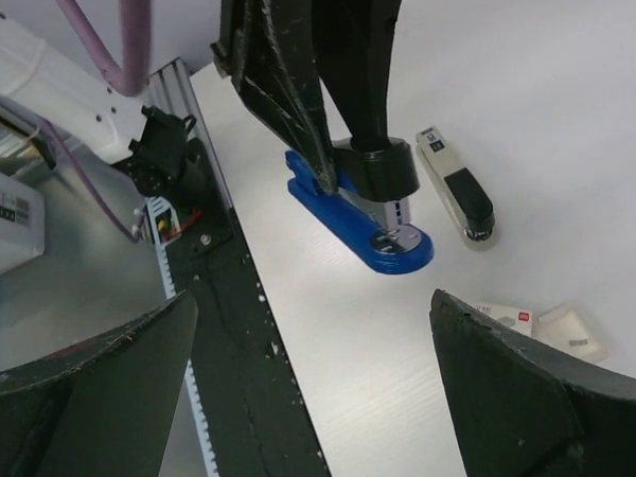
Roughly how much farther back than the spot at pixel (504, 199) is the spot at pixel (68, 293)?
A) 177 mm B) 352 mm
A)
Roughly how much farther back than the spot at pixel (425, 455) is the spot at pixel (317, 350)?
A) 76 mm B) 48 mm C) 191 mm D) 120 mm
A)
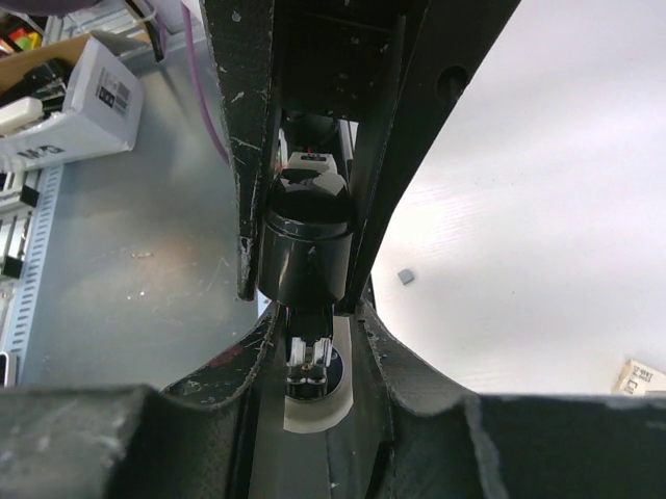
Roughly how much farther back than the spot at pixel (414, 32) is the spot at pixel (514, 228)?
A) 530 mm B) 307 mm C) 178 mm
B)
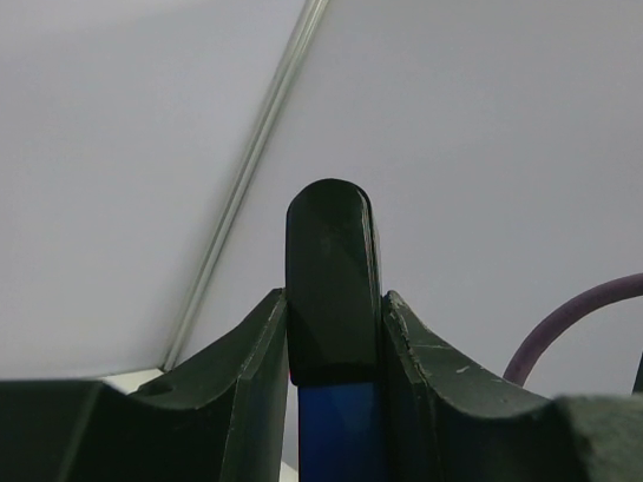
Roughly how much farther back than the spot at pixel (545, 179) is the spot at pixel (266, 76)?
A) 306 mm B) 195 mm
B)
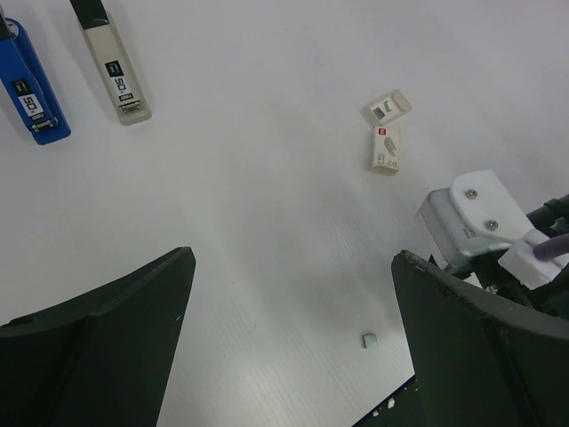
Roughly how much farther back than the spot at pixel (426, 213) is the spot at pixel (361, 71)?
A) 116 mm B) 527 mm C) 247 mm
C)
